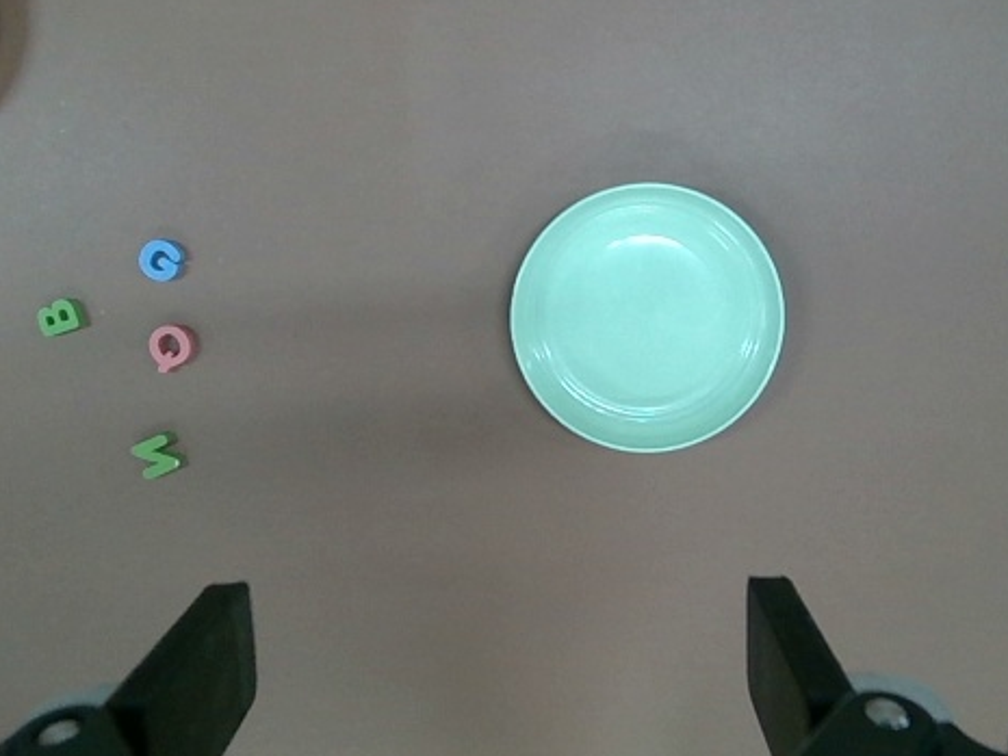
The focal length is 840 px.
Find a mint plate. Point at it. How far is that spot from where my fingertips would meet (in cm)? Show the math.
Where the fingertips would meet: at (500, 594), depth ≈ 16.4 cm
Mint plate: at (647, 317), depth ≈ 62.7 cm
Ahead = object depth - fingertip depth = 62.7 - 16.4 = 46.3 cm
Right of the fingertips ≈ 7.9 cm
Down from the fingertips ≈ -3.9 cm
Total distance = √(ahead² + right² + down²) = √(46.3² + 7.9² + (-3.9)²) = 47.1 cm
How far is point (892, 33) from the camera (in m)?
0.59
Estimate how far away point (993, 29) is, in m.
0.59
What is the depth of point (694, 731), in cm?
66.7
